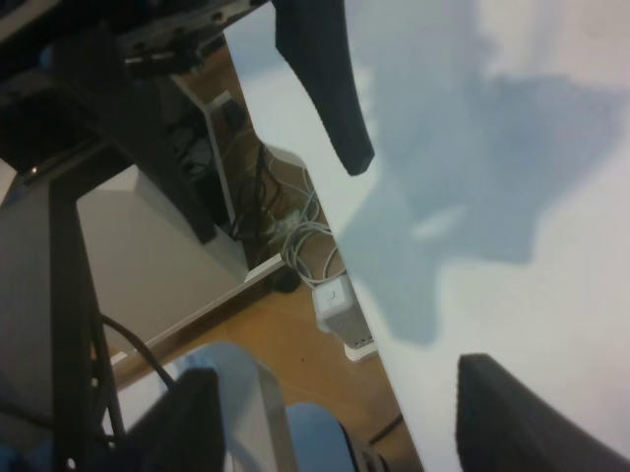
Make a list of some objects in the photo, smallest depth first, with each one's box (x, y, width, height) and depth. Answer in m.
white power adapter: [312, 275, 65, 86]; 1.061 m
white power strip: [273, 209, 27, 31]; 1.526 m

